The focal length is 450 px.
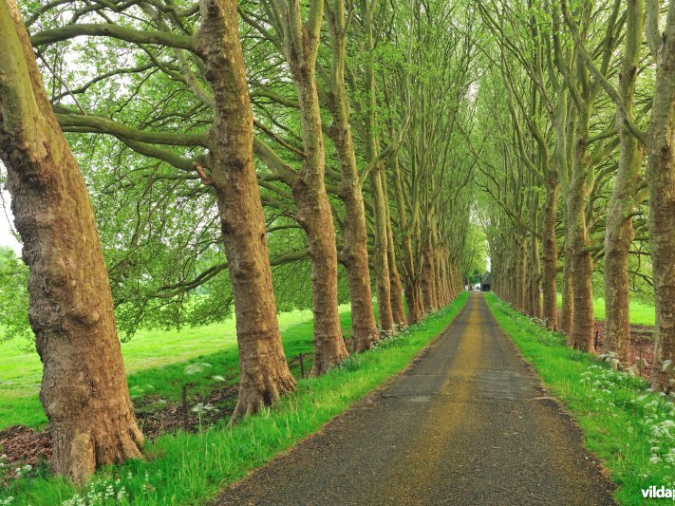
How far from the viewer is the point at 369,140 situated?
51.8 ft

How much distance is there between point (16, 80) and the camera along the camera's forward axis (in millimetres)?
4119

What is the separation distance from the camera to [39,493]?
163 inches

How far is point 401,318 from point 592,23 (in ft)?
42.6

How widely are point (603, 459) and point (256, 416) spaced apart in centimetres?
451

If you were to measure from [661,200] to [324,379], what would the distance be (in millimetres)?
7003

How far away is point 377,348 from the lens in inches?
508

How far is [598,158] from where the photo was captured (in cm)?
1385

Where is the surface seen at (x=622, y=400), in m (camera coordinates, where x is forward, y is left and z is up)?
(7.06, -4.45, -2.30)

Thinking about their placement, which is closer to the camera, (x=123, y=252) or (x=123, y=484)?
(x=123, y=484)

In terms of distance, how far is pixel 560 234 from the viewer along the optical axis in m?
26.0

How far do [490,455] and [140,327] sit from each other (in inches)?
436

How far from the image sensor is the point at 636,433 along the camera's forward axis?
543 centimetres

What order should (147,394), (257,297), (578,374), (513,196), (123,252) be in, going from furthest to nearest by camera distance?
(513,196), (147,394), (123,252), (578,374), (257,297)

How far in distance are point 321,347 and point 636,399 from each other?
6426mm

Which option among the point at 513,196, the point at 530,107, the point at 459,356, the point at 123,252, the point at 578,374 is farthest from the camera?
the point at 513,196

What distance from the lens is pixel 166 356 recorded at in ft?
96.2

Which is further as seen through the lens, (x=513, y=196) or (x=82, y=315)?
(x=513, y=196)

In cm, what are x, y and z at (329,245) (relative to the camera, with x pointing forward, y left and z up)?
(1066, 18, 18)

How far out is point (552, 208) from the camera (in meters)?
18.1

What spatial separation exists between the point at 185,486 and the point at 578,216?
1450cm

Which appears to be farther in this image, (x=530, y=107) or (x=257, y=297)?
(x=530, y=107)

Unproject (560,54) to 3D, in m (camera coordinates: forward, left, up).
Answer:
(12.12, -6.00, 5.34)
